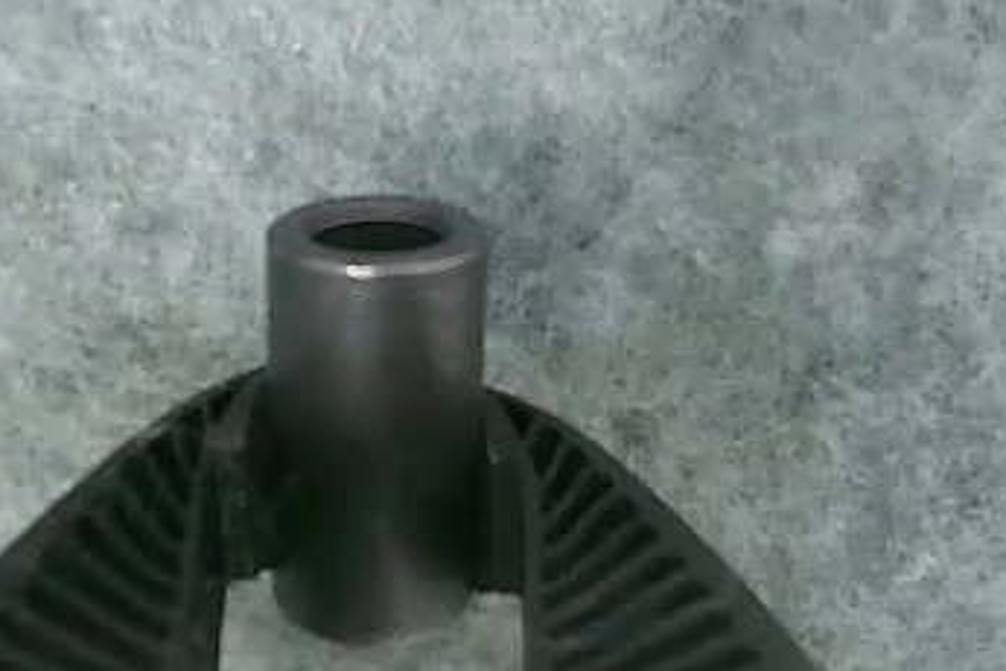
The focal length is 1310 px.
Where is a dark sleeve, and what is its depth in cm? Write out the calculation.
Position in the image: (374, 354)
Opposite edges: (377, 196), (377, 640)
Size in pixels = 640 − 196 = 444 px
Actual size ≈ 3.9 cm
Distance = focal length × actual size ÷ size in pixels = 1310 × 3.9 ÷ 444 = 11.5 cm
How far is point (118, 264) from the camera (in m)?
0.13
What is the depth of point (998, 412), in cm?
14.9
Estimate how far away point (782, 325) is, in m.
0.14
